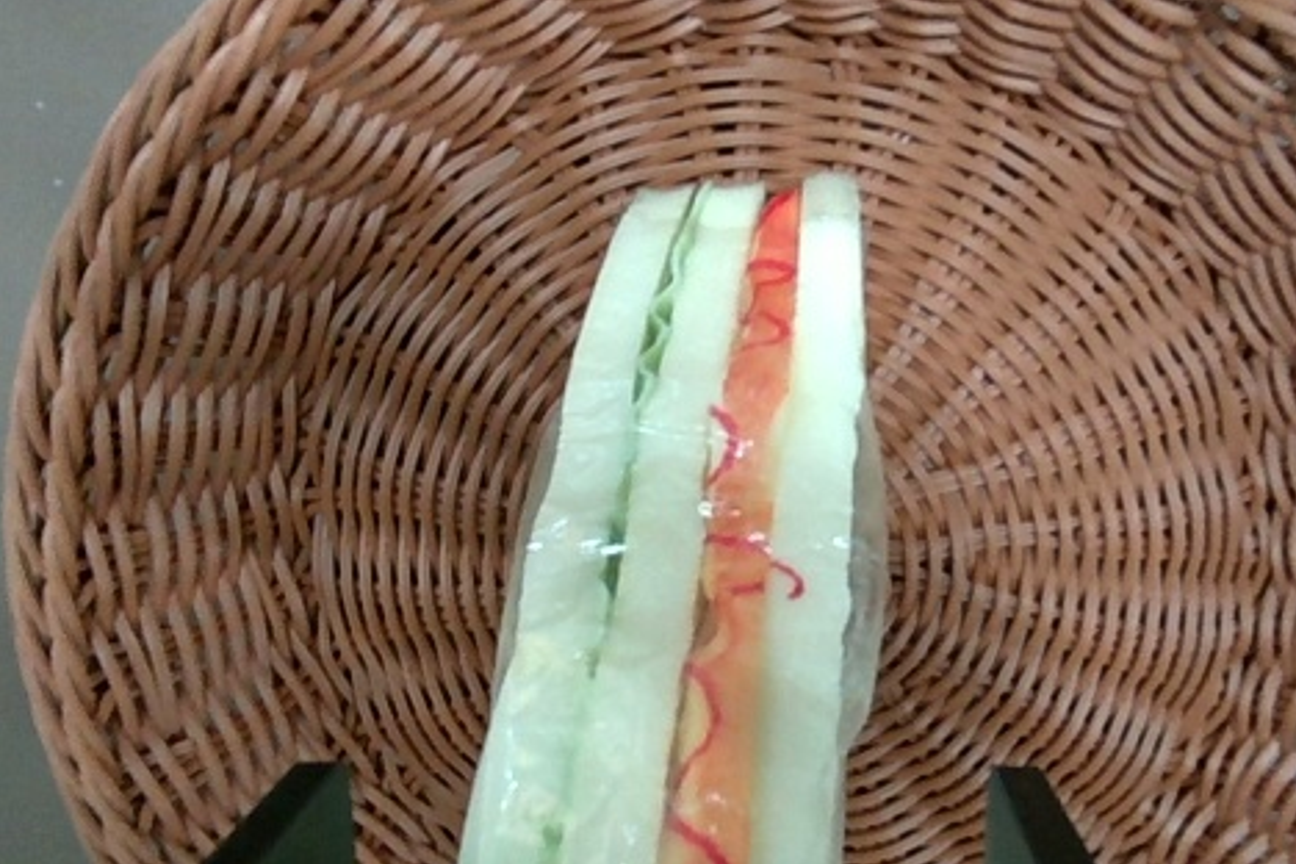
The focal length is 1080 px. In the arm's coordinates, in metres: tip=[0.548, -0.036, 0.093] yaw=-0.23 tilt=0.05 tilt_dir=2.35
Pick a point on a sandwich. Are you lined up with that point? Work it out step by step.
Sandwich: at (699, 677)
Going straight down, the gripper lands at: (678, 782)
Offset right in the picture: about 0.004 m
Offset up in the picture: about 0.021 m
Picture right, in the arm's axes = (cos(yaw), sin(yaw)) = (cos(-0.23), sin(-0.23)) = (0.974, -0.228)
Picture up, in the arm's axes = (-sin(yaw), cos(yaw)) = (0.228, 0.974)
Move = offset right * picture right + offset up * picture up = 0.004 * (0.974, -0.228) + 0.021 * (0.228, 0.974) = (0.009, 0.020) m
New position = tip + move = (0.548, -0.036) + (0.009, 0.020) = (0.557, -0.016) m
Distance to move = sqrt(0.009^2 + 0.020^2) = 0.022 m
Lined up (within 0.02 m)? 0.022 >= 0.02, so no
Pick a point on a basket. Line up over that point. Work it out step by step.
Basket: at (1194, 314)
Going straight down, the gripper lands at: (678, 782)
Offset right in the picture: about 0.103 m
Offset up in the picture: about 0.067 m
Picture right, in the arm's axes = (cos(yaw), sin(yaw)) = (cos(-0.23), sin(-0.23)) = (0.974, -0.228)
Picture up, in the arm's axes = (-sin(yaw), cos(yaw)) = (0.228, 0.974)
Move = offset right * picture right + offset up * picture up = 0.103 * (0.974, -0.228) + 0.067 * (0.228, 0.974) = (0.116, 0.042) m
New position = tip + move = (0.548, -0.036) + (0.116, 0.042) = (0.664, 0.006) m
Distance to move = sqrt(0.116^2 + 0.042^2) = 0.123 m
Lined up before the move (within 0.02 m)? 0.123 >= 0.02, so no
